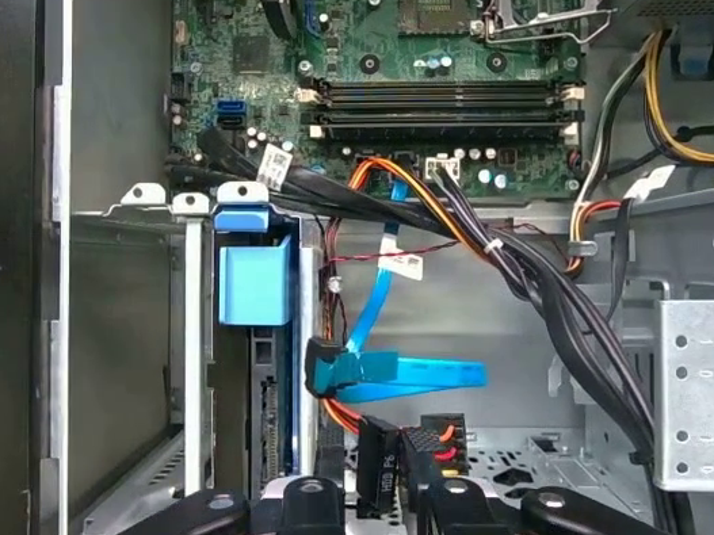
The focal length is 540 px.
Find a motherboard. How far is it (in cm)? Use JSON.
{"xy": [329, 30], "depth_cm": 32.3}
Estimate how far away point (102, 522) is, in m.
0.192
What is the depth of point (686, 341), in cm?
16.9
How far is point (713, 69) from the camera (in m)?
0.321
